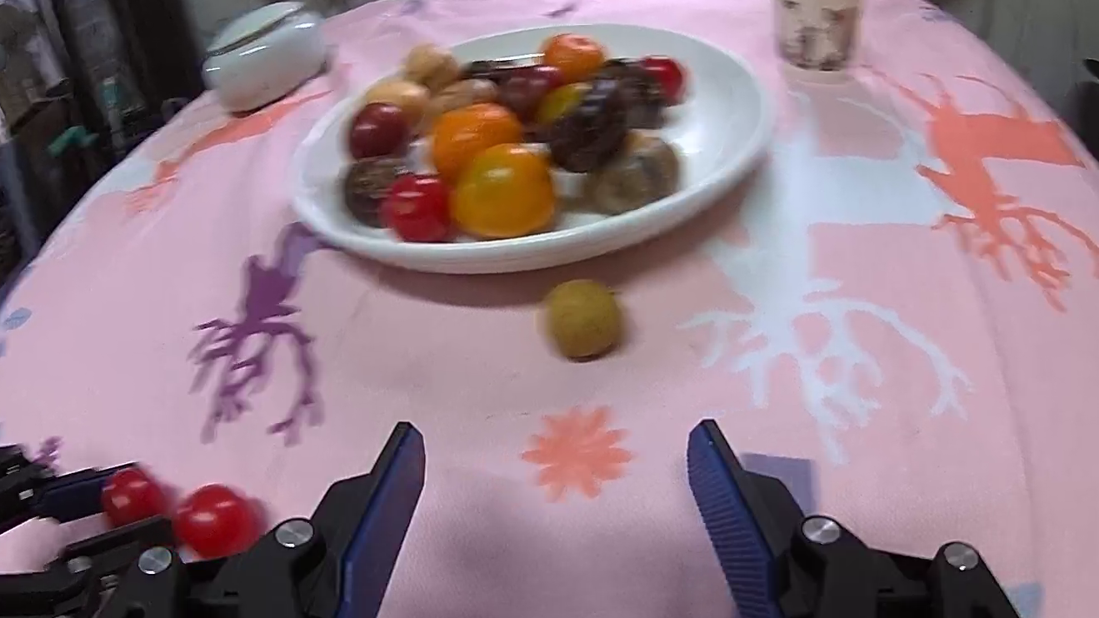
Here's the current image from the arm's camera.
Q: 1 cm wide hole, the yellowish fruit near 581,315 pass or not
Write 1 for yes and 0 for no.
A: 0
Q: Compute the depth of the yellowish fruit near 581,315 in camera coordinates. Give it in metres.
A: 0.166 m
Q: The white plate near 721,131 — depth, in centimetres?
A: 24.5 cm
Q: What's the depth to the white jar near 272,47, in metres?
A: 0.392 m
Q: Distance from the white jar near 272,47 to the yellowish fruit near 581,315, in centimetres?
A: 43.9 cm
